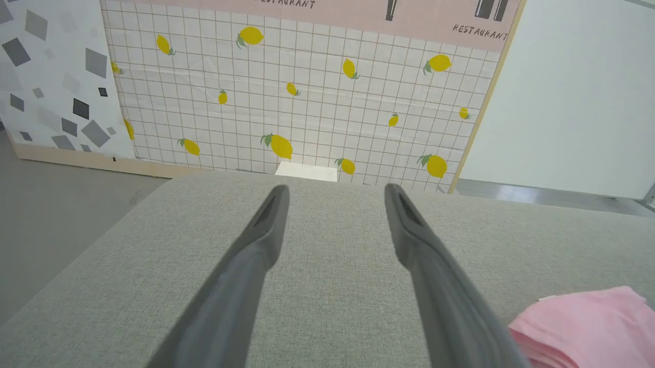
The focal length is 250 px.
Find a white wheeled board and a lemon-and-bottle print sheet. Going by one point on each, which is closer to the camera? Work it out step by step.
White wheeled board: at (565, 138), depth ≈ 104.8 cm
Lemon-and-bottle print sheet: at (258, 88), depth ≈ 83.3 cm
Compare the depths: 83.3 < 104.8
Answer: lemon-and-bottle print sheet
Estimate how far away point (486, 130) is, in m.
1.04
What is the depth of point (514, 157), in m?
1.10
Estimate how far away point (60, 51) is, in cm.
78.0
